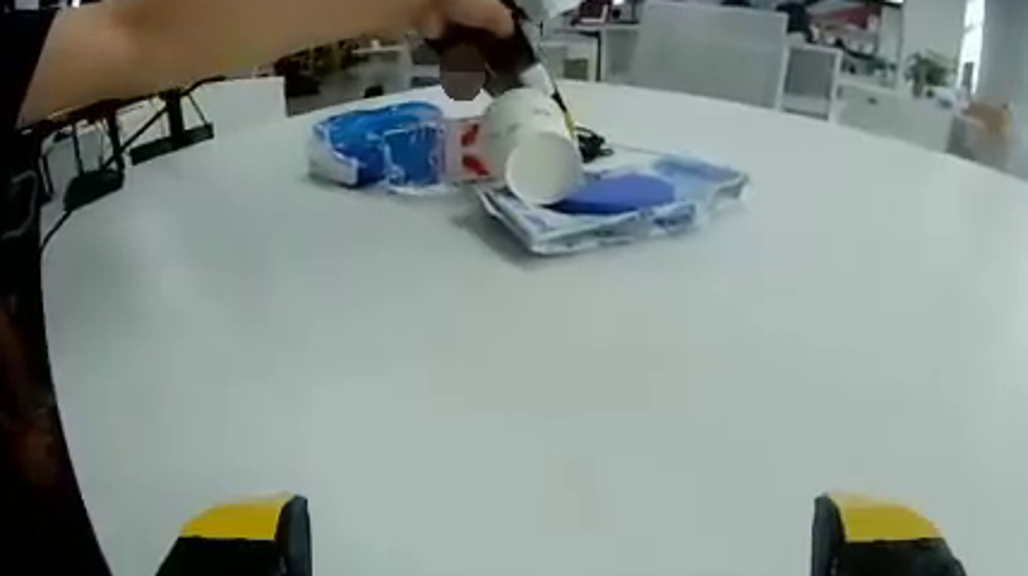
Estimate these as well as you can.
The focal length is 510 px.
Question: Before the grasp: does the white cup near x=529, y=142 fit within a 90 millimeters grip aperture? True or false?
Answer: True.

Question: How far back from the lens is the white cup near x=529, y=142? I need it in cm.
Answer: It's roughly 32.7 centimeters from the lens.

